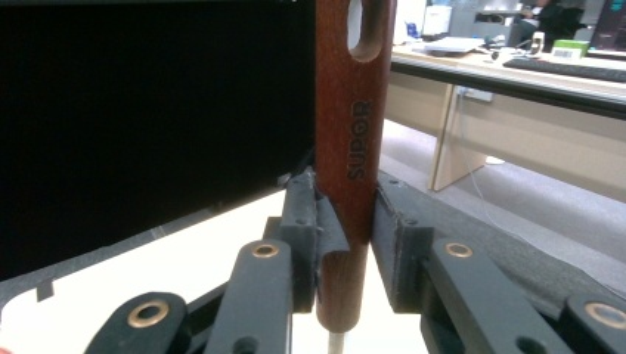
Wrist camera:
point 564,160 z distance from camera - 129.8 centimetres
point 30,185 z distance from camera - 79.2 centimetres
point 105,132 z distance from camera - 86.6 centimetres
